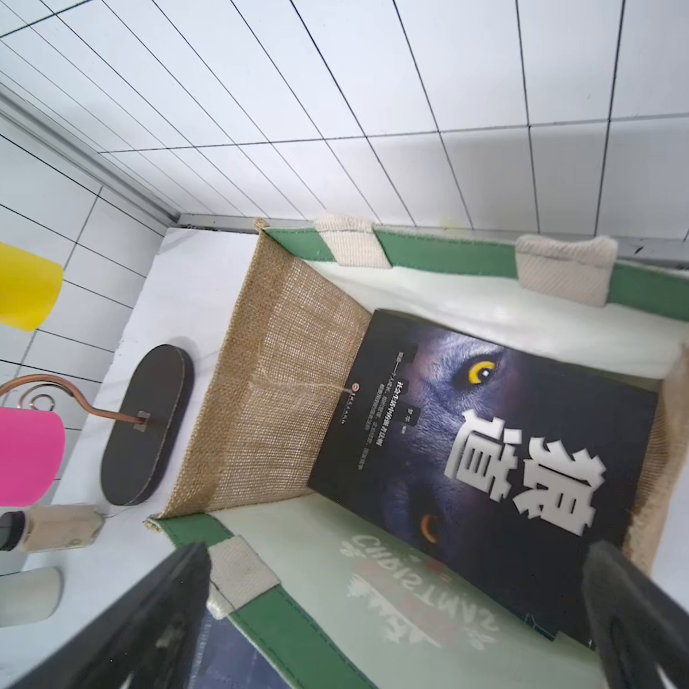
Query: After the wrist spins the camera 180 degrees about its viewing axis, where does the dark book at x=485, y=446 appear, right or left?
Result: Left
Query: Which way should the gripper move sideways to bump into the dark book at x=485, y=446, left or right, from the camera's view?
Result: Right
